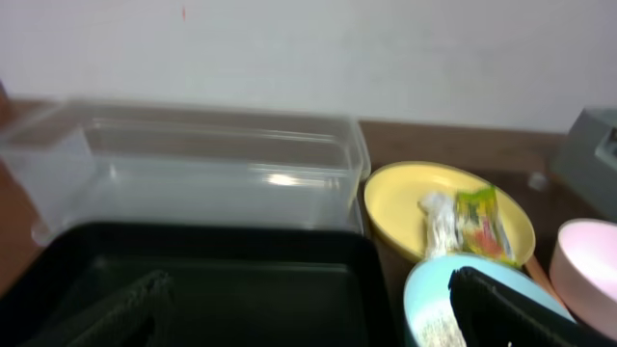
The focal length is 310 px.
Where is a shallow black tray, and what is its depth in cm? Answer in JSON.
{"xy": [280, 287], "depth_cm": 27.8}
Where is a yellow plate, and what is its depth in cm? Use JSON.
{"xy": [401, 182], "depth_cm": 41.9}
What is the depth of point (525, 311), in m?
0.066
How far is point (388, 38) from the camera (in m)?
0.530
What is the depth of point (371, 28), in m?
0.522
